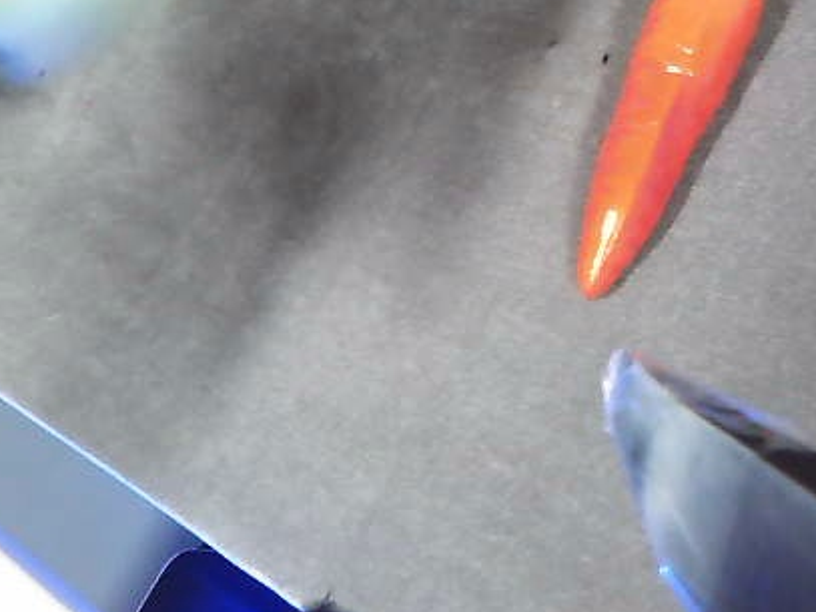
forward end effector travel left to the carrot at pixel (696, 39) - 22 centimetres
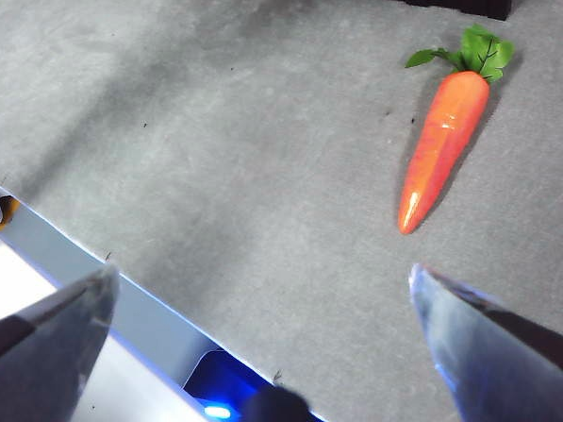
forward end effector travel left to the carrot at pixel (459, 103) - 22 centimetres
